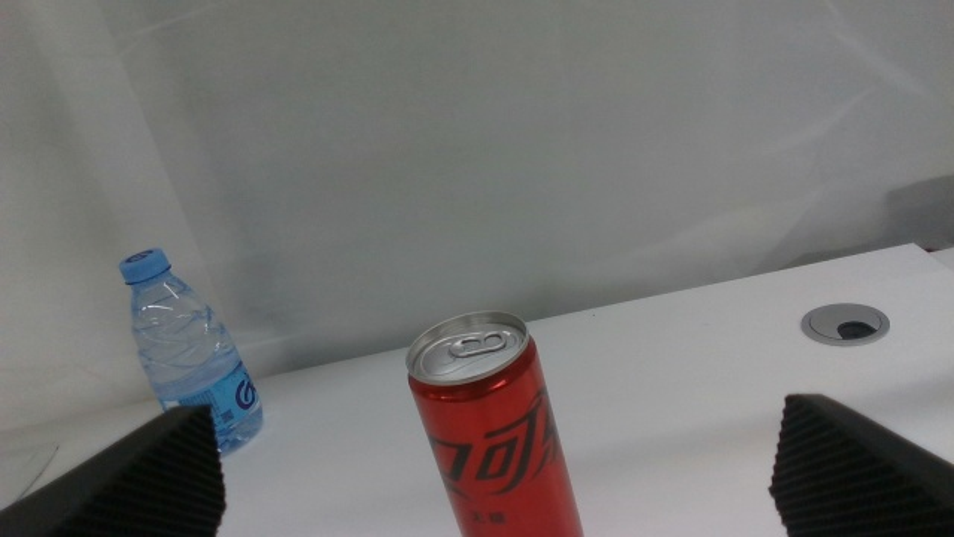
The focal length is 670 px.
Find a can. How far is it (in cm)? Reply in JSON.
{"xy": [474, 373], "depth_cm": 26.0}
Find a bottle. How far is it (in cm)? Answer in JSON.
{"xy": [194, 366], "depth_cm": 50.6}
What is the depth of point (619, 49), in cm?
53.6
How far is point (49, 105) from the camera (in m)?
0.534
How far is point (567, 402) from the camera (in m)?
0.482
